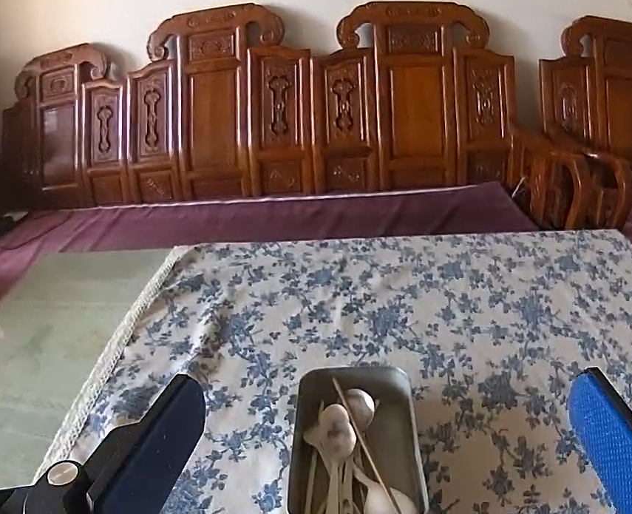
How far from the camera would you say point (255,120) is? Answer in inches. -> 60.0 inches
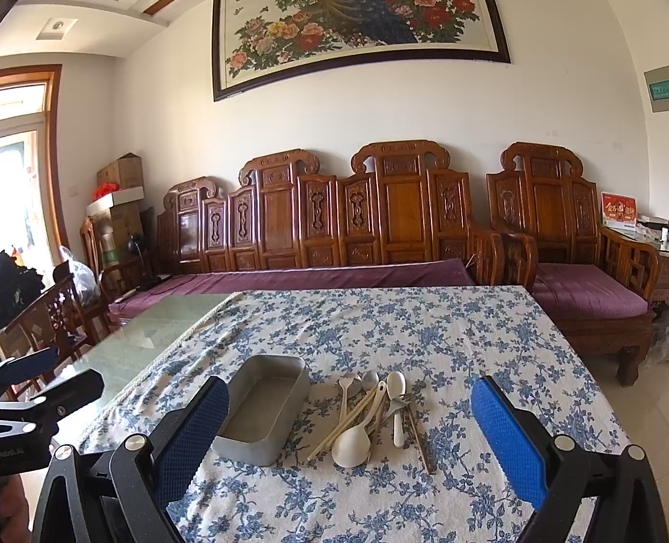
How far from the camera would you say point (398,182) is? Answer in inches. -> 58.5 inches
